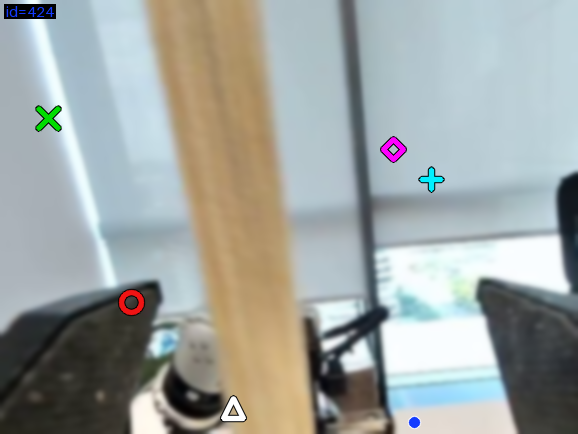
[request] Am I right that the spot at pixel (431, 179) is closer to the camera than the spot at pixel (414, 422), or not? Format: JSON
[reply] {"value": false}
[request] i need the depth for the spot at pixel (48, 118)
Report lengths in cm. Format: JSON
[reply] {"value_cm": 133.7}
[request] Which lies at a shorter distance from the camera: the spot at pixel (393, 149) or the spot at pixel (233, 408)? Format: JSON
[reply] {"value": "spot at pixel (233, 408)"}
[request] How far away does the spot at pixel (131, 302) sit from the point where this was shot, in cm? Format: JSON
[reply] {"value_cm": 8.5}
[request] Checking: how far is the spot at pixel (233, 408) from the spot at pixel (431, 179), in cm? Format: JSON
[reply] {"value_cm": 152.5}
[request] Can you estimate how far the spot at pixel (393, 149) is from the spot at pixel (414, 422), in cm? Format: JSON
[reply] {"value_cm": 105.3}
